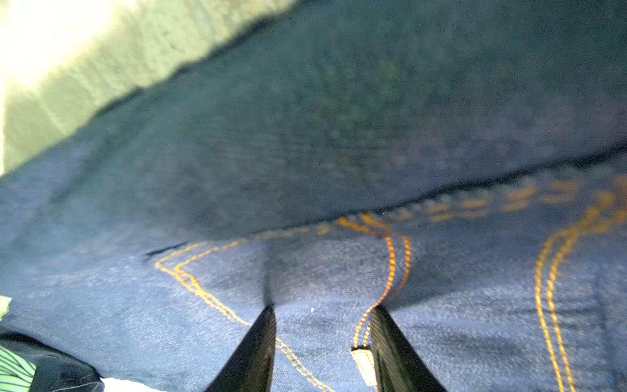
Point (133, 28) sits 7 cm from the camera.
The distance from the camera to point (91, 71) is 8 cm.
Straight-line distance, point (259, 351) to point (555, 233): 9 cm.
Looking through the camera, point (208, 45) is about 7 cm away.
Of point (522, 345) and point (555, 233), the one farther from the camera is point (522, 345).
Measured from the camera, point (269, 290) is 11 cm away.
